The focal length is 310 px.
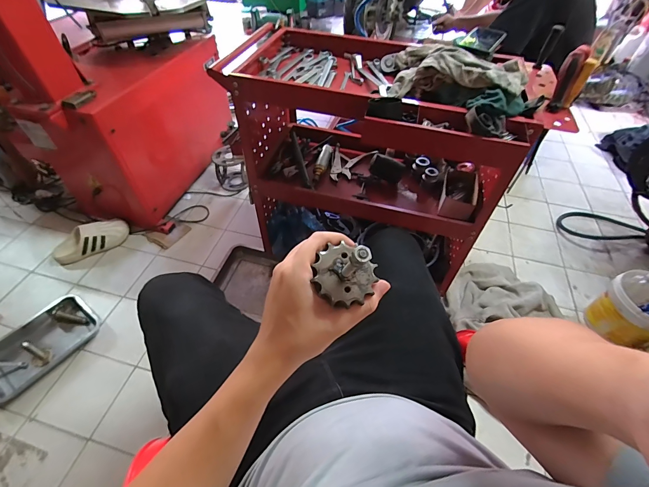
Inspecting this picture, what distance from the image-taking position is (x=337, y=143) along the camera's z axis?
107.9 cm

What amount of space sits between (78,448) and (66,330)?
0.363 meters

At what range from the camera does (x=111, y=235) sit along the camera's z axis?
1182 millimetres

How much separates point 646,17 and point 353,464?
2.454m

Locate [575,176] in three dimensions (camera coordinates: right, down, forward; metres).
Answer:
(1.173, -0.315, 1.457)

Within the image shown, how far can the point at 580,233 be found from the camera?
4.160 ft

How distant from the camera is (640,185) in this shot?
3.445ft

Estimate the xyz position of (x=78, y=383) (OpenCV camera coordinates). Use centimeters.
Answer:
(-72.0, 41.0, 91.4)

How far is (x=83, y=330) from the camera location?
1.006m

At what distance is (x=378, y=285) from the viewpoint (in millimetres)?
270

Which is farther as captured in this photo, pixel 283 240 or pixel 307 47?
pixel 283 240

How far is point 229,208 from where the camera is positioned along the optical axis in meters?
1.364

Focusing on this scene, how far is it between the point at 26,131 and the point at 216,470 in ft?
4.248

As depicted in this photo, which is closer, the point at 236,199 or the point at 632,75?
the point at 236,199

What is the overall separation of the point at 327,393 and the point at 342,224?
817 millimetres

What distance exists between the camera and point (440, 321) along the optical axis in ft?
1.640

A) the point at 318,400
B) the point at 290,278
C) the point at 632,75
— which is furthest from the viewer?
the point at 632,75

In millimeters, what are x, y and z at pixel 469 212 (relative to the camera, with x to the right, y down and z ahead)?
(396, -85, 856)

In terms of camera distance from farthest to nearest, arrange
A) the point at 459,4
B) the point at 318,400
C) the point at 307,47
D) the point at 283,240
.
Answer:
the point at 459,4
the point at 283,240
the point at 307,47
the point at 318,400

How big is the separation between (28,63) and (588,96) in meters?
2.361

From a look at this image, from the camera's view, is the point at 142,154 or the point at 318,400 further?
the point at 142,154

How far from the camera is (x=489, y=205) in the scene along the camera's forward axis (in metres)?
0.765

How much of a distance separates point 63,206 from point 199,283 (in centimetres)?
116.8
